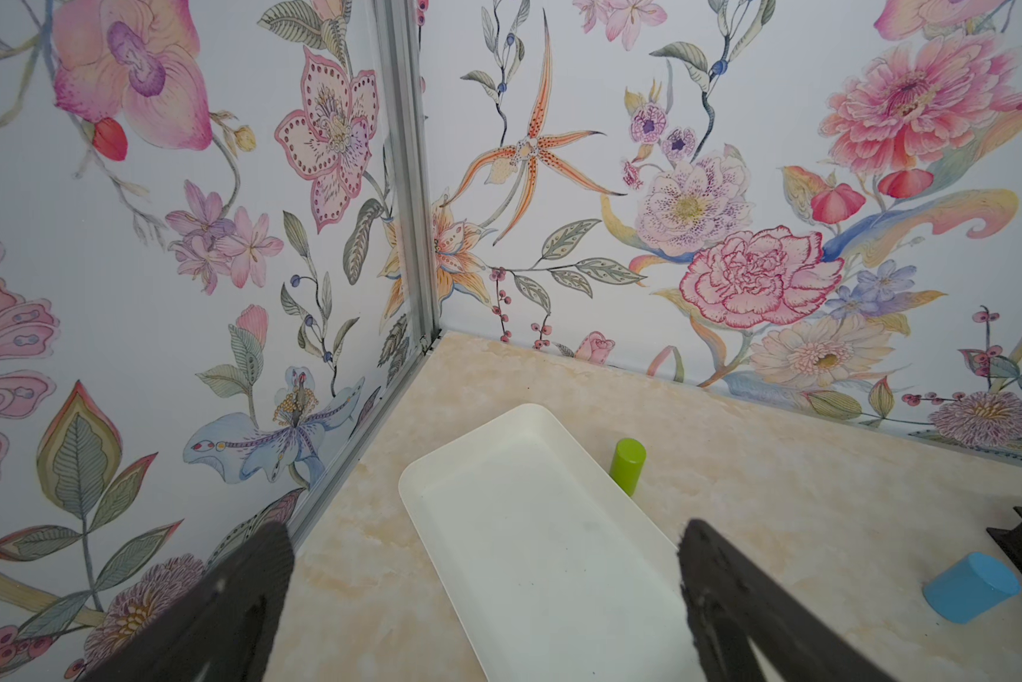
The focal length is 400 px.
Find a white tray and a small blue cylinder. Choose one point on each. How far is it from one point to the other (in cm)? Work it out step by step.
White tray: pixel (553, 560), depth ≈ 37.6 cm
Small blue cylinder: pixel (950, 597), depth ≈ 33.6 cm
Offset in the image plane ≈ 32.9 cm
Depth offset = 37.6 - 33.6 = 4.0 cm
Total distance = √(offset in the image plane² + depth offset²) = √(32.9² + 4.0²) = 33.1 cm
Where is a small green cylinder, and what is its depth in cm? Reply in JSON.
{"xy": [628, 459], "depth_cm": 39.8}
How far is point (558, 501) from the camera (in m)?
0.422
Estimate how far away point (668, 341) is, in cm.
56.2
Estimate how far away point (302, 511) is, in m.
0.466
